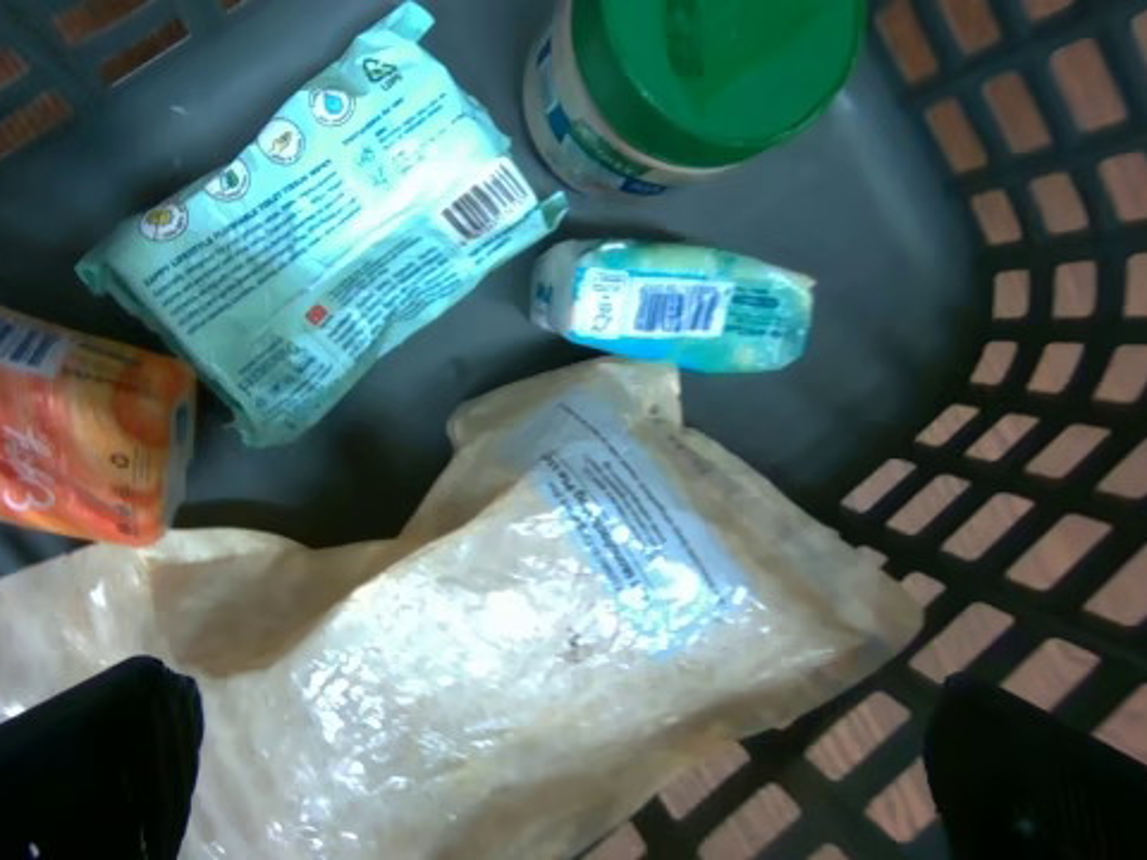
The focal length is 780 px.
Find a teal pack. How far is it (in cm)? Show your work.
Pixel: (316, 249)
Endpoints: (181, 353), (484, 113)
Span in the image = sqrt((484 - 181)^2 + (353 - 113)^2) = 387 px
Actual span ≈ 10.7 cm
Depth = focal length * actual span / span in the image = 780 * 10.7 / 387 = 21.6 cm
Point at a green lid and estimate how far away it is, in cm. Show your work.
Pixel: (713, 72)
Endpoints: (586, 83), (842, 83)
Span in the image = 842 - 586 = 256 px
Actual span ≈ 6.1 cm
Depth = focal length * actual span / span in the image = 780 * 6.1 / 256 = 18.6 cm
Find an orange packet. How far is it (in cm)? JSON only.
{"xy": [17, 416], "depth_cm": 18.6}
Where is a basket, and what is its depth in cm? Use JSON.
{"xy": [1038, 426], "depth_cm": 24.1}
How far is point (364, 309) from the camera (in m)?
0.21
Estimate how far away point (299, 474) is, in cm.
24.2
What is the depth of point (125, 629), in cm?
20.7
